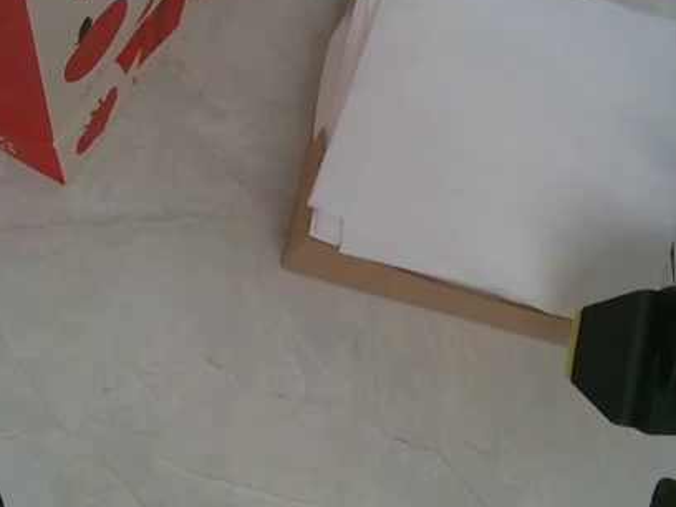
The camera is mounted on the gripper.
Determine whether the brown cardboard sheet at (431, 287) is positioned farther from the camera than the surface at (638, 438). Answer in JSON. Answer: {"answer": false}
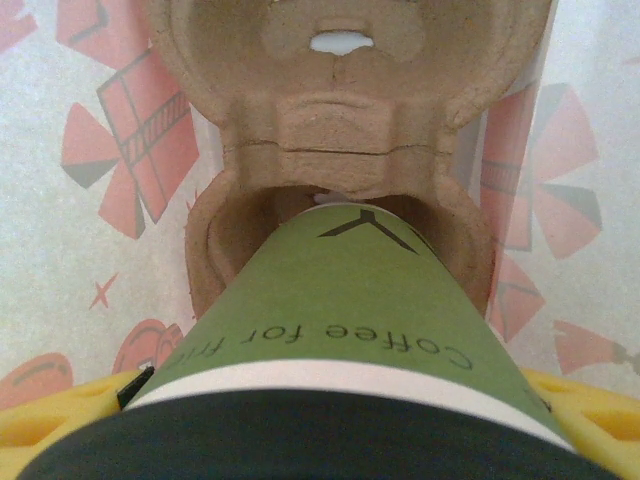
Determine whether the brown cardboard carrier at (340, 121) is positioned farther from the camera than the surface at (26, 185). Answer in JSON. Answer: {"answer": true}
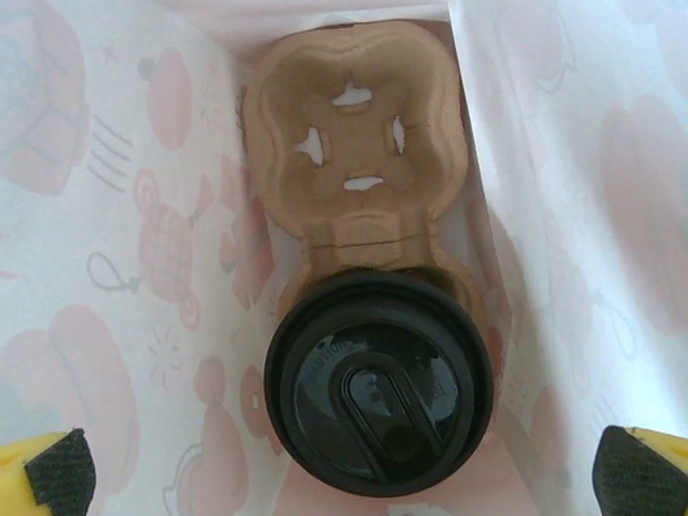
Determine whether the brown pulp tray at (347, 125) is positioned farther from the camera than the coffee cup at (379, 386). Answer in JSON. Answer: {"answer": true}
